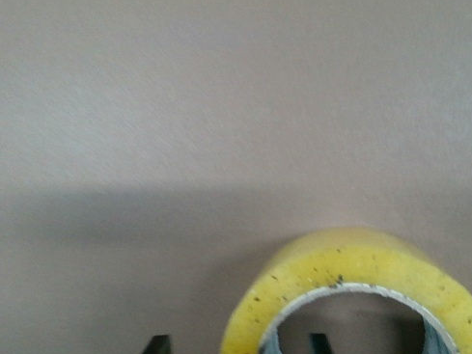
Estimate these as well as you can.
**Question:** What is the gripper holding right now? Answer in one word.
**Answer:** Nothing

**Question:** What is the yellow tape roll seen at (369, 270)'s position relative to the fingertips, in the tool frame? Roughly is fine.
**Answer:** Travel 2 inches right, 2 inches up and 1 inch back.

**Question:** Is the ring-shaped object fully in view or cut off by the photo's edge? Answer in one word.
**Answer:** Cut

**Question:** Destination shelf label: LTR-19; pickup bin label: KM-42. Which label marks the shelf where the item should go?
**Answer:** The item should go to the shelf labelled LTR-19.

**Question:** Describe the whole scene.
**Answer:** A roll of yellow tape with dark specks and a pale inner core lies on a plain grey-brown surface, partly cut off at the lower right. Two dark tips, probably the gripper's, show at the bottom edge. A soft shadow runs across the surface, and the rest of it is empty.

